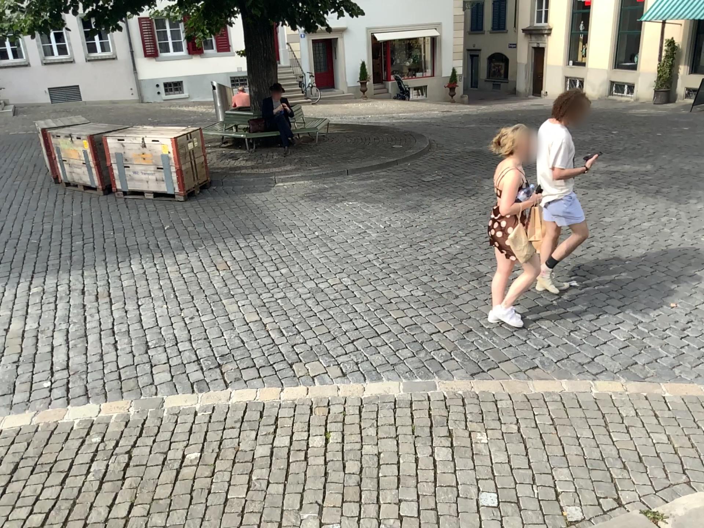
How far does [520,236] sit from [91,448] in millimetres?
3399

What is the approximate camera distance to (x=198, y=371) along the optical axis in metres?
4.59

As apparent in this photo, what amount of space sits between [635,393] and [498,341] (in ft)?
3.70

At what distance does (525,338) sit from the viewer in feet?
16.1

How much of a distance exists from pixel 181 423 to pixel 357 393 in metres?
1.24

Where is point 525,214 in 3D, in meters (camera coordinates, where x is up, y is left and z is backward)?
(0.38, -1.37, -4.45)

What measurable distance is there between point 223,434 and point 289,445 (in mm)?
477

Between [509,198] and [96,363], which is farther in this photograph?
[96,363]

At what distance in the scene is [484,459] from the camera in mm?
3480

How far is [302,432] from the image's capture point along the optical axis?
12.6 feet

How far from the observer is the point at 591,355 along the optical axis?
4609 millimetres

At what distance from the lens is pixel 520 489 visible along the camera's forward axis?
10.6ft

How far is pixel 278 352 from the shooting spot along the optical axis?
15.8ft

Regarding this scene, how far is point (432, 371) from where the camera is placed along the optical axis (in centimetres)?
449

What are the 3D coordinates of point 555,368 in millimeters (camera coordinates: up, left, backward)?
(-797, -1603, -4469)

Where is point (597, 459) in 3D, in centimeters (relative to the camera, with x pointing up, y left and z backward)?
(-115, -148, -344)

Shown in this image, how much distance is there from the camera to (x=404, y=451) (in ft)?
11.8

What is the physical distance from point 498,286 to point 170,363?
277 cm

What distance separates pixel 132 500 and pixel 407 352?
2326mm
